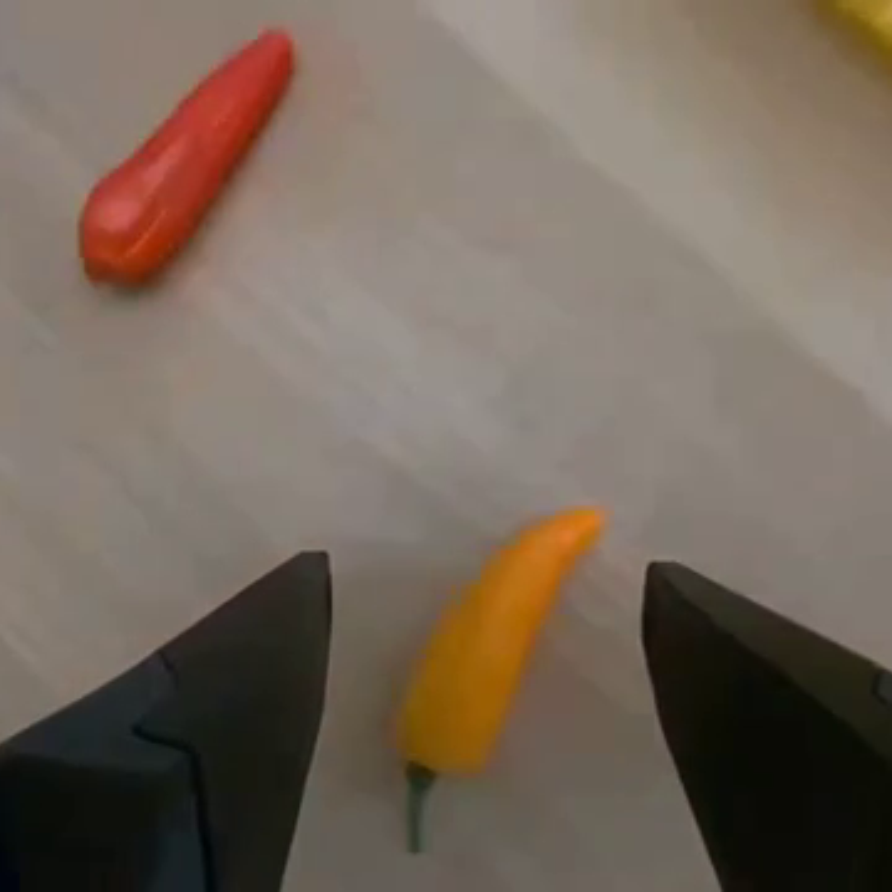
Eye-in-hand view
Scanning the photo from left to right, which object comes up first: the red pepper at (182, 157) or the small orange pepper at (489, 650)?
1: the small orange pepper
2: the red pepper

2

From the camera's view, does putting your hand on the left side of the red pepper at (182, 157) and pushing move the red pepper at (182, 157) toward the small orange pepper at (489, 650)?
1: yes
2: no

1

